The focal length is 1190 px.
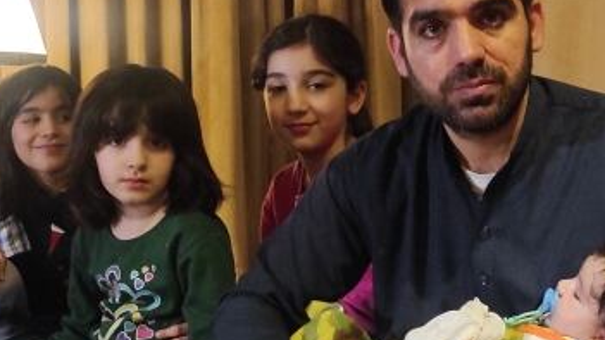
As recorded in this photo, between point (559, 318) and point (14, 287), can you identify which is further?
point (14, 287)

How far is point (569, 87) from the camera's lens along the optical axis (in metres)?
1.73

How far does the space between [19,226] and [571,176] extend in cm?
129

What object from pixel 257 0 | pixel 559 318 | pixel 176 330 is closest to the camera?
pixel 559 318

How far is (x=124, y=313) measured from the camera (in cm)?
212

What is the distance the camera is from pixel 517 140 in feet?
5.38

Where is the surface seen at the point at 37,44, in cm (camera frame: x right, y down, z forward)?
(-73, -35, 329)

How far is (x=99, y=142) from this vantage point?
2.16 meters

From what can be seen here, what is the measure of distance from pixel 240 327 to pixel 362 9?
2.50 metres

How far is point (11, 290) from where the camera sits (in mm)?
2381

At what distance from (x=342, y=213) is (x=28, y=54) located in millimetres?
1729

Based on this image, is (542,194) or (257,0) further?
(257,0)

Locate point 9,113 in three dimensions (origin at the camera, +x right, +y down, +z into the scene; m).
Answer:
(-0.63, -0.12, 2.56)

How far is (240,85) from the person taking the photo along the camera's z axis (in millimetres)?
3836

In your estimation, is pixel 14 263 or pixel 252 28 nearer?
pixel 14 263

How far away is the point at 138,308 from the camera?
211 cm

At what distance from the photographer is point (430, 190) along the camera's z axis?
1716mm

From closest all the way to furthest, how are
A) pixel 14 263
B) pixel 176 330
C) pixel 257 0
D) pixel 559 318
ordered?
pixel 559 318
pixel 176 330
pixel 14 263
pixel 257 0

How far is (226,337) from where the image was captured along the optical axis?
167 centimetres

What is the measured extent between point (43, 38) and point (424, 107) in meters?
2.19

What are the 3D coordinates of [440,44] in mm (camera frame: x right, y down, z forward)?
(191, -174, 1644)

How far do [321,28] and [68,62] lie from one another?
1465mm

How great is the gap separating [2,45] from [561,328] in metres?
2.11
